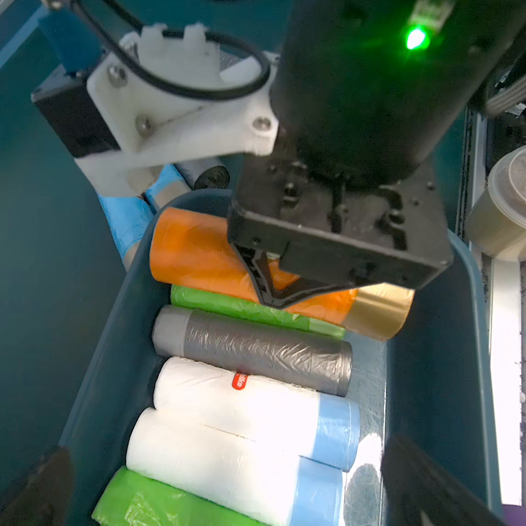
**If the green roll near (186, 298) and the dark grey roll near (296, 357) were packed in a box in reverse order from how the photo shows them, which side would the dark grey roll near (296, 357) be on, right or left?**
left

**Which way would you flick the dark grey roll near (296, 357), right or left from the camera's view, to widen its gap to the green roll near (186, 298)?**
right

